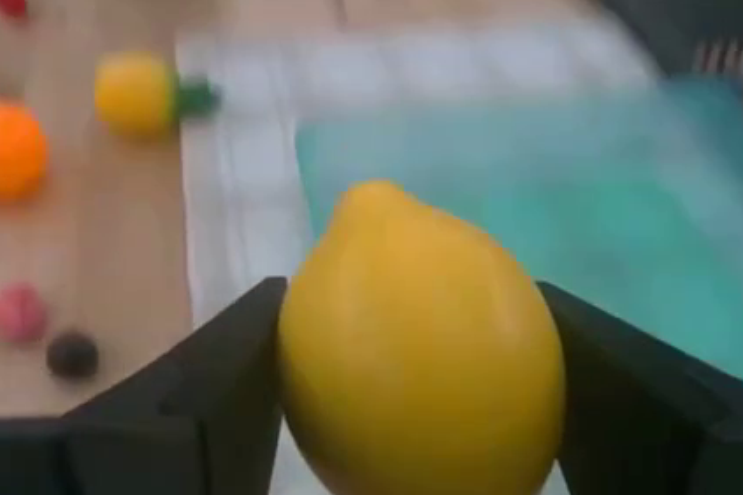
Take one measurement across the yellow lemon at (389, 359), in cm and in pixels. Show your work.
True span ~ 4.5 cm
Opposite edges: (284, 305), (558, 447)
Span in the image = sqrt((558 - 284)**2 + (447 - 305)**2) = 309 px
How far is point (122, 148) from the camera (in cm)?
37.5
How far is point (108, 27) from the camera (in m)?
0.45
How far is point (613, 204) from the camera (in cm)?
36.8
